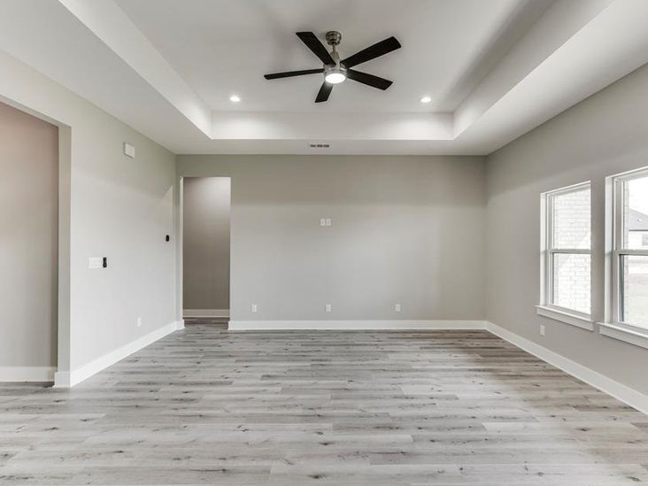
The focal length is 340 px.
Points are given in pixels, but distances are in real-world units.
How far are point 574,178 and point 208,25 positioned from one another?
376 cm

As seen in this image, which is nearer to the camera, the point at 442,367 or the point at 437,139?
the point at 442,367

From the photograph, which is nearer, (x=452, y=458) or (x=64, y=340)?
(x=452, y=458)

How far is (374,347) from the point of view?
445 centimetres

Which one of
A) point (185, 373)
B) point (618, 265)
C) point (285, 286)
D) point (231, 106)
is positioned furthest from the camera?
point (285, 286)

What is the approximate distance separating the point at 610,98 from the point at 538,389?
2718mm

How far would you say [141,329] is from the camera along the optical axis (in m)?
4.55

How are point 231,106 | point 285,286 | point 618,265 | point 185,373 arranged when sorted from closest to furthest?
point 618,265
point 185,373
point 231,106
point 285,286

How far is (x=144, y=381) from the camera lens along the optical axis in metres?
3.42

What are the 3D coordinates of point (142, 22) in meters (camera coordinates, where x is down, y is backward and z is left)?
(-1.75, -2.75, 1.43)

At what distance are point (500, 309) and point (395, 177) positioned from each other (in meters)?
2.58

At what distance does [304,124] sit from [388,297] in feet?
9.65

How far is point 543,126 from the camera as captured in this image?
393 cm

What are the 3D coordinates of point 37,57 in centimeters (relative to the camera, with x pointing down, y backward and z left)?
(-140, -264, 216)

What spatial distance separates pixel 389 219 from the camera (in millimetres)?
5490

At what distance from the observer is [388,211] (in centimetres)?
549

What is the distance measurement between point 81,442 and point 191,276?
4.49 m

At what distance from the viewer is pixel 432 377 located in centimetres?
341

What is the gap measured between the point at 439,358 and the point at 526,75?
3038mm

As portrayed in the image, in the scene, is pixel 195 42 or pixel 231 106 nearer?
pixel 195 42

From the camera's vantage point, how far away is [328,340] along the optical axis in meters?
4.80

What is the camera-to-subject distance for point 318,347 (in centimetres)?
448

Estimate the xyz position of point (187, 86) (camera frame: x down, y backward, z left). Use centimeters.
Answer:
(-175, -384, 152)
